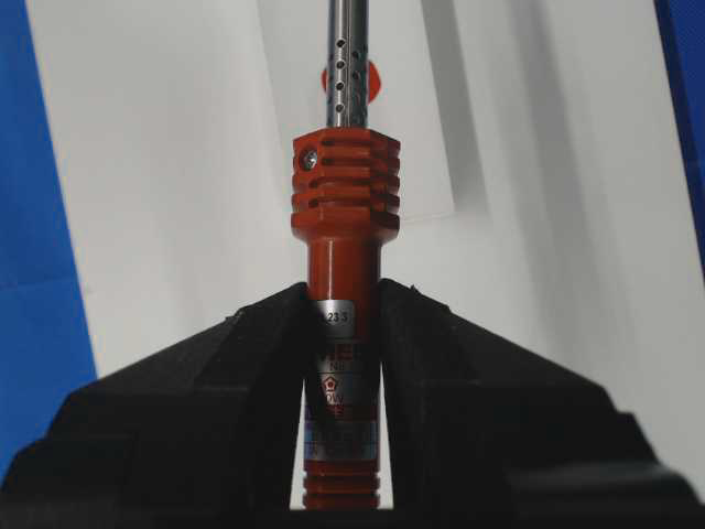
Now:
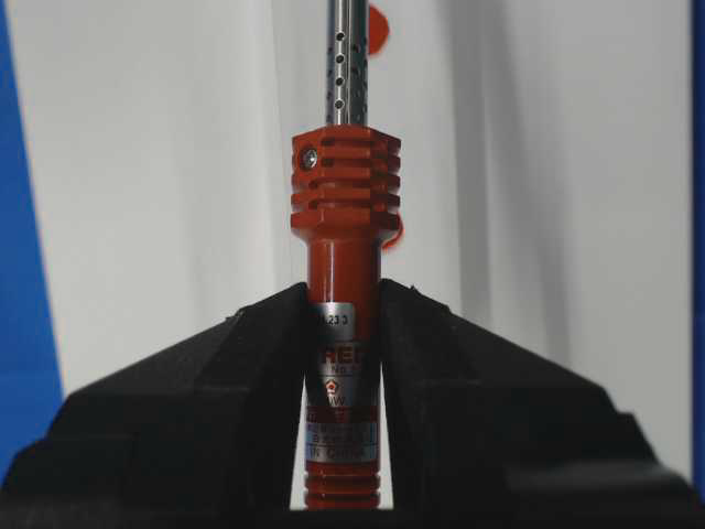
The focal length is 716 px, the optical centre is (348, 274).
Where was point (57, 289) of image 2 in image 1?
[70, 192]
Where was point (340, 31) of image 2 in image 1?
moved
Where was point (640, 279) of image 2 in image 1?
[629, 122]
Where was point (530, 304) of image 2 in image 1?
[522, 158]
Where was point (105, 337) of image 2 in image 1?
[117, 233]
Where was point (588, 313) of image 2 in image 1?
[582, 161]
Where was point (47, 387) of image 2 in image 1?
[69, 292]
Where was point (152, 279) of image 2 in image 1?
[157, 172]
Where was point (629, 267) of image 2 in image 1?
[616, 111]
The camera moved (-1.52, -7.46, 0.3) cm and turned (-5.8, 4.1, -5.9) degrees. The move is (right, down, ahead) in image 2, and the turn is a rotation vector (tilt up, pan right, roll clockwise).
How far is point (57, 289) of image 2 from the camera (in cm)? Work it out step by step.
Match in image 1: (70, 192)
Lens distortion: small
Without the rotation = (70, 192) rotated by (5.8, -4.1, 5.9) degrees = (18, 81)
Disparity in y = 81 - 289 = -208 px
Pixels from centre = 81 - 274 = -193 px
Depth = (focal length × move down - pixels from centre × move ahead) / disparity = (716 × (-7.46) - (-193) × 0.3) / (-208) = (-5341.36 - (-57.9)) / (-208) = -5283.46 / (-208) = 25.4 cm
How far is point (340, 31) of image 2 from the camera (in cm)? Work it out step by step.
Match in image 1: it moved, so can't triangulate
Depth by eye ≈ 15.7 cm
